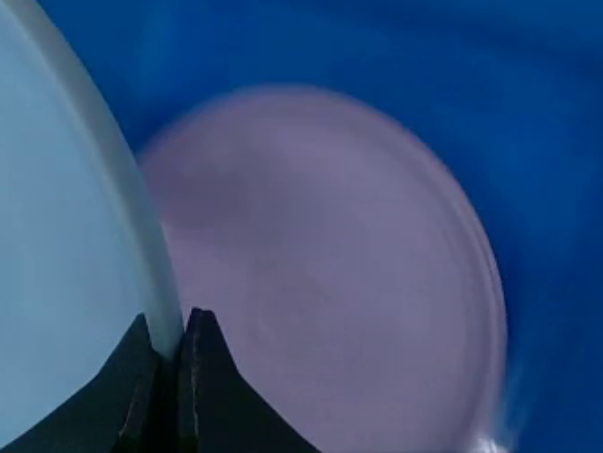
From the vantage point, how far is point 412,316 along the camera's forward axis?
27.7 centimetres

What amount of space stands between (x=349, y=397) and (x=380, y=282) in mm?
51

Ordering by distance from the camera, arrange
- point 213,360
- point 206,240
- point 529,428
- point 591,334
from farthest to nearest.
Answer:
point 206,240
point 529,428
point 591,334
point 213,360

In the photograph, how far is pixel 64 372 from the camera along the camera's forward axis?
0.170m

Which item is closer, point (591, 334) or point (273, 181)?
point (591, 334)

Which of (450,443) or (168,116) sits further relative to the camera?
(168,116)

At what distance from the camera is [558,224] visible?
0.936 feet

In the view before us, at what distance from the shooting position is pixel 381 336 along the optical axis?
0.284m

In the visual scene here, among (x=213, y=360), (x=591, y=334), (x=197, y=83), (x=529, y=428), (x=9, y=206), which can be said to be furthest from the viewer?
(x=197, y=83)

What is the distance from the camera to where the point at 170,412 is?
89mm

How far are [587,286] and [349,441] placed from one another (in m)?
0.111

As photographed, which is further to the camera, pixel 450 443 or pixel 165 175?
pixel 165 175

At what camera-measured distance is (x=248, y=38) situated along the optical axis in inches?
12.95

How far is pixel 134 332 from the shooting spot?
4.86 inches

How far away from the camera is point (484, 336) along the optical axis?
0.862 feet

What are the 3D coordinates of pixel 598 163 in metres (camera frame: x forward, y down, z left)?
(0.278, -0.023, -0.108)

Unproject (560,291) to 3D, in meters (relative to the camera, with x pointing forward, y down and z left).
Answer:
(0.281, 0.024, -0.096)

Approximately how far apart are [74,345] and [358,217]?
14.3 centimetres

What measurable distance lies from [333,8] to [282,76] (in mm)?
37

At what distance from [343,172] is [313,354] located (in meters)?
0.076

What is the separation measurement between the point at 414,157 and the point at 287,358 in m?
0.101

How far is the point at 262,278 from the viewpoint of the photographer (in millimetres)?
299

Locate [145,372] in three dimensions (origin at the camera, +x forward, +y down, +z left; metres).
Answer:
(0.105, 0.022, 0.023)
